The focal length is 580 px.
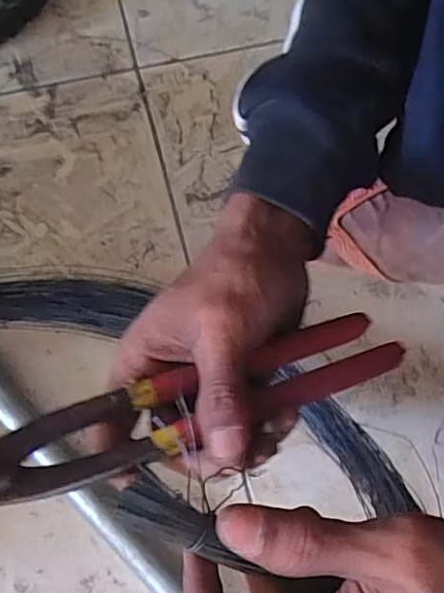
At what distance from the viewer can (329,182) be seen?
29.4 centimetres

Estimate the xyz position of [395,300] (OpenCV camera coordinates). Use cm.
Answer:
(15.8, 0.9, 54.9)

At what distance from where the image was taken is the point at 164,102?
1.939 ft

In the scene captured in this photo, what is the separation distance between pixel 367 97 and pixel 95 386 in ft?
1.00

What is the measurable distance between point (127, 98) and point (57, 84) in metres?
0.07

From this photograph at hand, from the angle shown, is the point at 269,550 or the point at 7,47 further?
the point at 7,47

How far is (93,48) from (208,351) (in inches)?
17.76

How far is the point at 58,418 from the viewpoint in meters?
0.23

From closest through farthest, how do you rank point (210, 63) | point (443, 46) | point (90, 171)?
1. point (443, 46)
2. point (90, 171)
3. point (210, 63)

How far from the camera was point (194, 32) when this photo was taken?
2.057 ft

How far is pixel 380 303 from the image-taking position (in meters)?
0.55

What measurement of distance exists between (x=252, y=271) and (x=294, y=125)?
84mm

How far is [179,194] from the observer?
561 mm

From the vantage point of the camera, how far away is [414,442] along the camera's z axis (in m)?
0.50

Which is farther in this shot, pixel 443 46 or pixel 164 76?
pixel 164 76

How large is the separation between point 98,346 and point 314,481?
0.22 m

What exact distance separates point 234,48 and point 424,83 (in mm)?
379

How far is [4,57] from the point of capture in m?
0.57

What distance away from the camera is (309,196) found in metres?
0.28

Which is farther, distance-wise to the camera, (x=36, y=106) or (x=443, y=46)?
(x=36, y=106)

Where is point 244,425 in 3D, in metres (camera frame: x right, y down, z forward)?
(0.009, 0.051, 0.222)

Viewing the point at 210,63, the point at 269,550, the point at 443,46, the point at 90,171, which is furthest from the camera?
the point at 210,63

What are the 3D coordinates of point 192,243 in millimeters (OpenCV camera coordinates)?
(-28, -44, 547)
